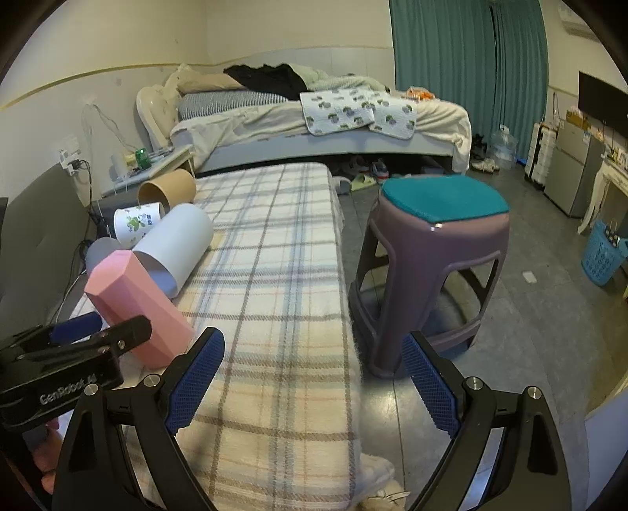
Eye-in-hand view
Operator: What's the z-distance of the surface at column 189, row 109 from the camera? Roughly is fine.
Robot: 1.3 metres from the camera.
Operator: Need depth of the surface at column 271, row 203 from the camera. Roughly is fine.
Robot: Approximately 0.4 metres.
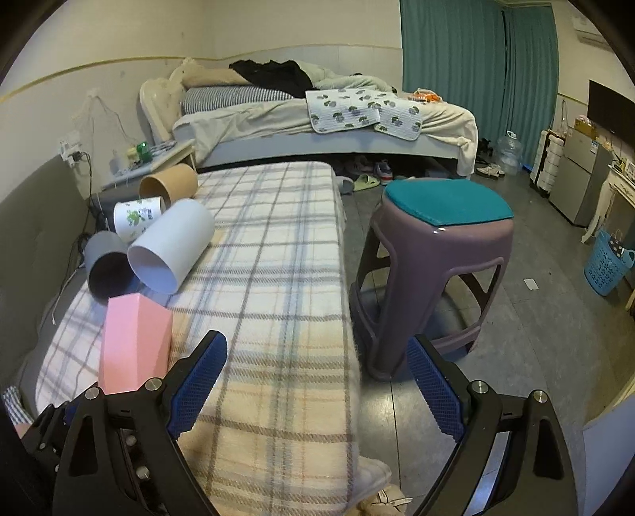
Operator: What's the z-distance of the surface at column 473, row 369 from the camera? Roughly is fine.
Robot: 0.6 metres from the camera.
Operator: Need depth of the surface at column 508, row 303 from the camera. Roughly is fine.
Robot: Approximately 0.8 metres.
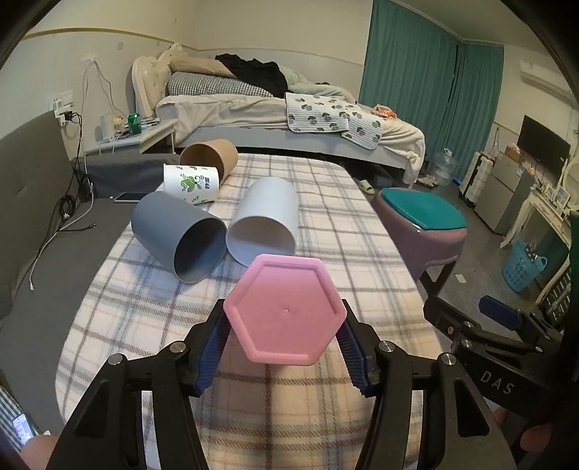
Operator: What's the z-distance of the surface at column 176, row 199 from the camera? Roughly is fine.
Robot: 0.2 metres from the camera.
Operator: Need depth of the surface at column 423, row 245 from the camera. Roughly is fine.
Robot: Approximately 0.5 metres.
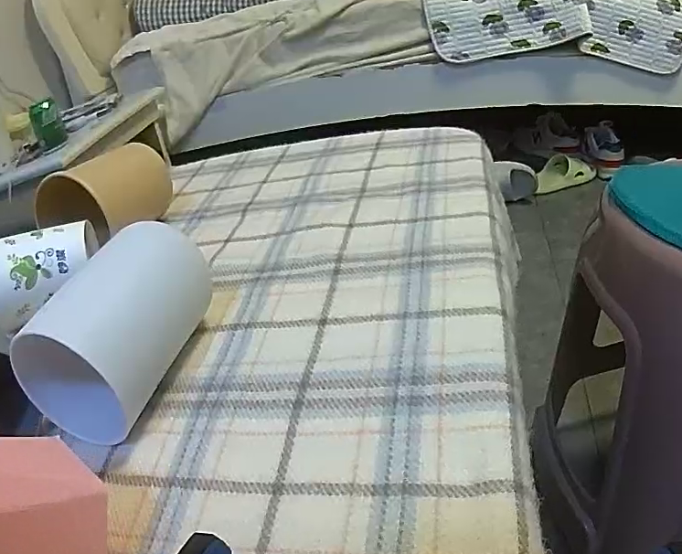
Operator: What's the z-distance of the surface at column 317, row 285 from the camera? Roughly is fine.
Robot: 0.3 metres from the camera.
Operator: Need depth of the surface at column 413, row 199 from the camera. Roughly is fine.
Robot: Approximately 0.4 metres.
